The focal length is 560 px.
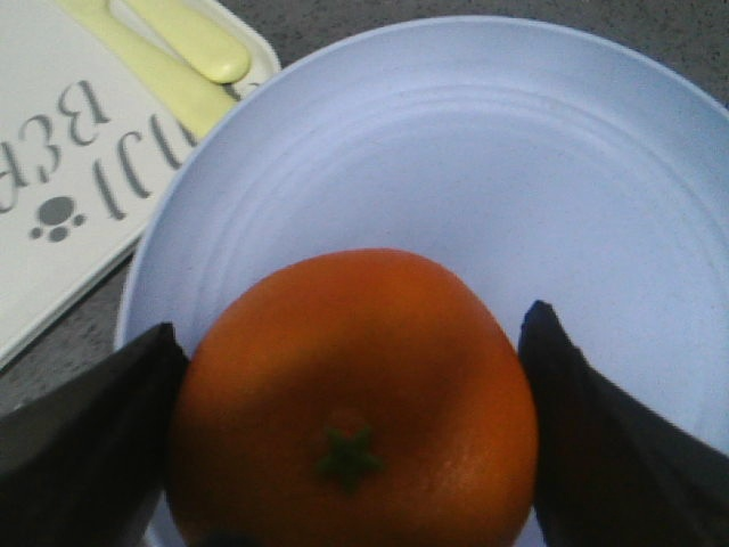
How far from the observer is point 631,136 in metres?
0.209

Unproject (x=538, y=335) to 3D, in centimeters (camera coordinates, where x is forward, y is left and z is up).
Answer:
(10.6, -3.3, -1.7)

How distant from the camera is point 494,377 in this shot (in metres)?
0.097

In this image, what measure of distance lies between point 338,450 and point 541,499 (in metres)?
0.041

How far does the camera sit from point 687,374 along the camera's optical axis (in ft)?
0.611

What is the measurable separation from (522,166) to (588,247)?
0.129 ft

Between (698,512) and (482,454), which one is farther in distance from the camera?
(482,454)

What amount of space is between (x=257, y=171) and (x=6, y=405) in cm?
12.0

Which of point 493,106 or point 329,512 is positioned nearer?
point 329,512

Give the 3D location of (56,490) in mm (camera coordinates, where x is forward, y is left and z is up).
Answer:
(69, 38, -30)

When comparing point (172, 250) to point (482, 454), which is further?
point (172, 250)

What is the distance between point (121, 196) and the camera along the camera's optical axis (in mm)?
223

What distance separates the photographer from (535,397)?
10.5 centimetres

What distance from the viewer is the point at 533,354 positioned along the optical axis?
0.108 meters

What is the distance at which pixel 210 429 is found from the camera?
0.092 m

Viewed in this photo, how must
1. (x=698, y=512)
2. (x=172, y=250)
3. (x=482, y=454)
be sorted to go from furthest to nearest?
(x=172, y=250), (x=482, y=454), (x=698, y=512)

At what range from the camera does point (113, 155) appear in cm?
23.0

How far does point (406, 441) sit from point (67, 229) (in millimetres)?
184

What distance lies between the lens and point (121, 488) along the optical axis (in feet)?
0.279

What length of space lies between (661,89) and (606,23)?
0.189 ft

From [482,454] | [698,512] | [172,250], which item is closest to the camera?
[698,512]

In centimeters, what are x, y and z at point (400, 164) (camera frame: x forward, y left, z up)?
(21.8, -1.4, 3.3)

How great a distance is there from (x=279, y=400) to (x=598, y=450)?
0.049 metres
